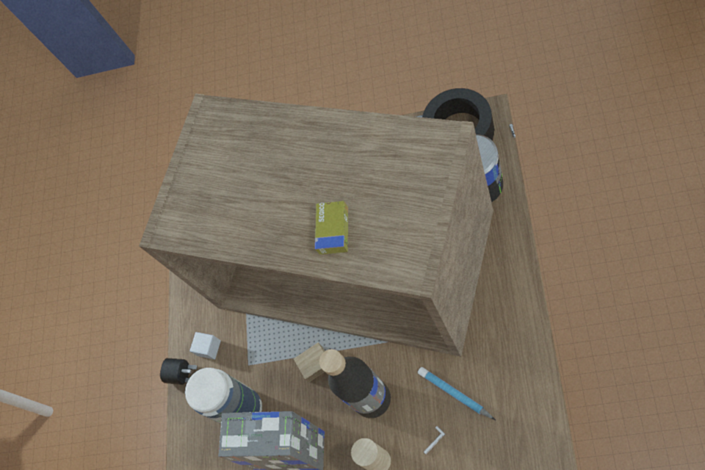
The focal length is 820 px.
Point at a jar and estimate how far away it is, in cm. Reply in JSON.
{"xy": [219, 394], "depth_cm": 115.9}
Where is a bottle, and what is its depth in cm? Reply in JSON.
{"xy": [355, 384], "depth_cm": 110.0}
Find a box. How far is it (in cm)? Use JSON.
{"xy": [271, 440], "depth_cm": 109.9}
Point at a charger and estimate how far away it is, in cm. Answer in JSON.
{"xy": [175, 371], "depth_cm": 131.3}
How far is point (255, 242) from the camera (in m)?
1.085
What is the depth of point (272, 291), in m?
1.349
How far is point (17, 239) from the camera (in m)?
2.518
